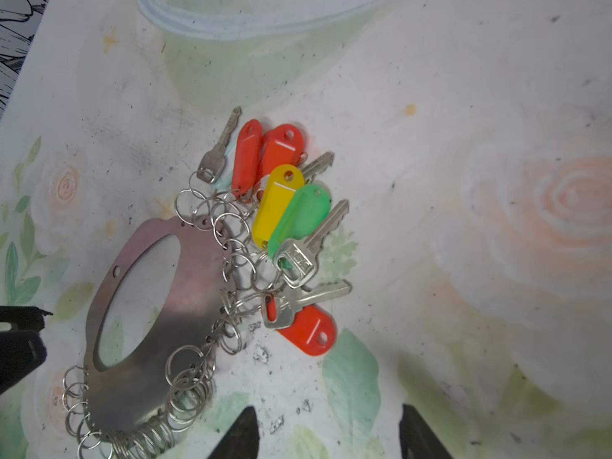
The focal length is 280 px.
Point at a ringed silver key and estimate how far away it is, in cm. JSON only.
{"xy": [213, 162], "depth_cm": 19.5}
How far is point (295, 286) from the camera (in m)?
0.161
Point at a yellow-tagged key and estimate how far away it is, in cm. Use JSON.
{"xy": [287, 181], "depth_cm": 16.4}
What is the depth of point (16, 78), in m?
0.323
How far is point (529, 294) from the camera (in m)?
0.120
